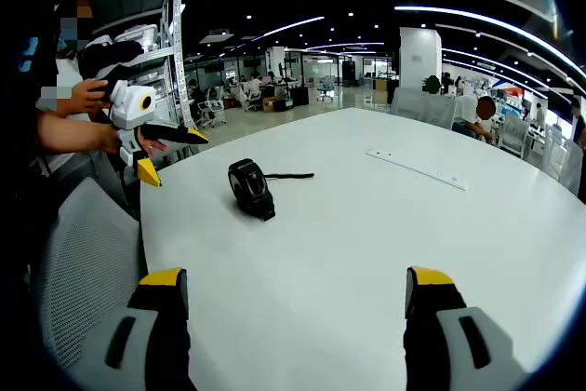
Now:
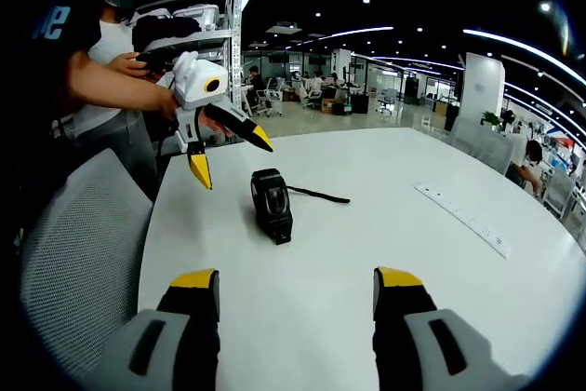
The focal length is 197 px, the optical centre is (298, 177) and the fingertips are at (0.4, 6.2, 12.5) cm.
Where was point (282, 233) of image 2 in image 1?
[266, 210]
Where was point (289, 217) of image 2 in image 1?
[269, 195]
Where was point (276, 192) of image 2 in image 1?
[255, 174]
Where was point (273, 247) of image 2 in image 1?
[261, 224]
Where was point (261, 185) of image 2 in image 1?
[240, 173]
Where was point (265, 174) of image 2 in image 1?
[241, 164]
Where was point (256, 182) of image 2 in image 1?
[234, 172]
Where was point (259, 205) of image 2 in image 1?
[241, 191]
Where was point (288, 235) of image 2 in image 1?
[272, 210]
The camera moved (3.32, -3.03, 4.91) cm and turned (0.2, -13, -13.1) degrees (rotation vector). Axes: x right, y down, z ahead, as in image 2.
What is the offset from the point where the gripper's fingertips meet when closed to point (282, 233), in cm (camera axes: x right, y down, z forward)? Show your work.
Same point in image 1: (266, 210)
Lens distortion: too large to triangulate
Depth ~ 27.8 cm
Right of the camera ~ -2.2 cm
Down from the camera ~ 8.1 cm
From the fingertips = (right, down, depth) - fingertips = (-2.2, 8.1, 27.8) - (0.4, 6.2, 12.5) = (-2.6, 1.9, 15.3) cm
Would closing now pinch that exact spot? no
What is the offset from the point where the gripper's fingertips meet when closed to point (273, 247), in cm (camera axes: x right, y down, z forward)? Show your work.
Same point in image 1: (261, 224)
Lens distortion: too large to triangulate
Depth ~ 27.0 cm
Right of the camera ~ -3.6 cm
Down from the camera ~ 10.0 cm
From the fingertips = (right, down, depth) - fingertips = (-3.6, 10.0, 27.0) - (0.4, 6.2, 12.5) = (-4.0, 3.8, 14.5) cm
Would closing now pinch that exact spot? no
